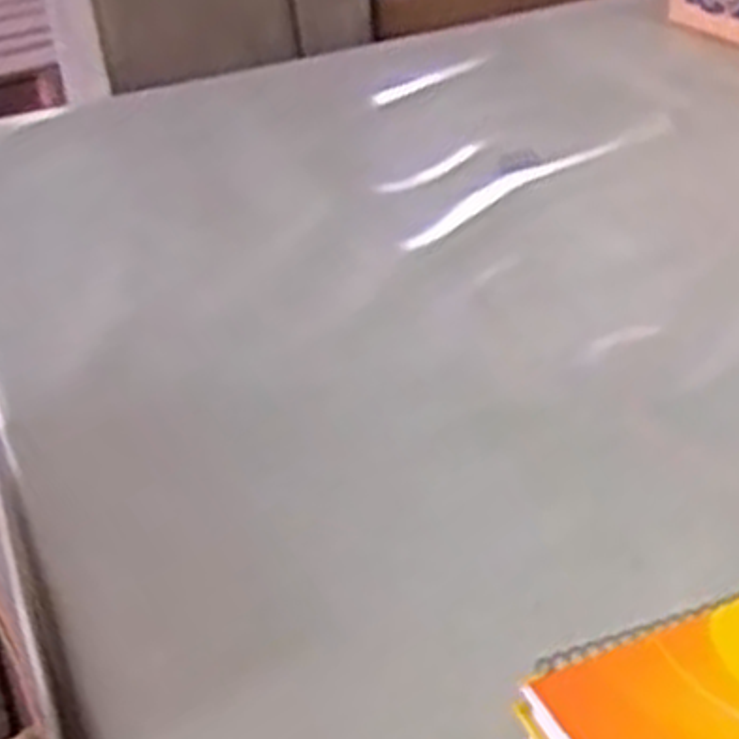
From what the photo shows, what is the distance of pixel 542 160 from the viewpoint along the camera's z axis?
996 millimetres

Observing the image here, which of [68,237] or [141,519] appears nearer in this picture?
[141,519]

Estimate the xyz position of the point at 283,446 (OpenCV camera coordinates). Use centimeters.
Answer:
(-4.5, 4.0, 75.0)

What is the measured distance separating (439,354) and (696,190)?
257 millimetres

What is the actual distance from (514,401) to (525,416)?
1.4 centimetres

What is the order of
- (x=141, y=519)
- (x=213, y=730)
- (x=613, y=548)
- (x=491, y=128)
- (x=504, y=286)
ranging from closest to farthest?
(x=213, y=730), (x=613, y=548), (x=141, y=519), (x=504, y=286), (x=491, y=128)

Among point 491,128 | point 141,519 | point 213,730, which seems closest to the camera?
point 213,730

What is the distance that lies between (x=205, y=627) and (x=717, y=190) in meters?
0.49

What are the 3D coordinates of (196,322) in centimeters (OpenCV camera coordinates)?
(-10.1, -2.8, 84.4)

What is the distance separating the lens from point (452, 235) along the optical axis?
0.91m

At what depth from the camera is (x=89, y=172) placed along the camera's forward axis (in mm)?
984

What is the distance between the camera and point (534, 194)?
96.0cm

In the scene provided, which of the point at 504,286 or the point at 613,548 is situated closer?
the point at 613,548

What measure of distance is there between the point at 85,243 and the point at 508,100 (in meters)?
0.36

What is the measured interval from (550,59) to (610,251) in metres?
0.34

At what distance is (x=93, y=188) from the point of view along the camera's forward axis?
0.95 metres

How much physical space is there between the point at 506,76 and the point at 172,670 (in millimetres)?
682

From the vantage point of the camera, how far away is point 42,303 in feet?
2.79

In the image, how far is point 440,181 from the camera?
0.97 meters

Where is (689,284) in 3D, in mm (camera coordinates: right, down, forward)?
(193, -51, 840)

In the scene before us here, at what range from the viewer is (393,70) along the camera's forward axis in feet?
3.71

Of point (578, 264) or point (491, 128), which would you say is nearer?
point (578, 264)

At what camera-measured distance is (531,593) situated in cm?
61.5
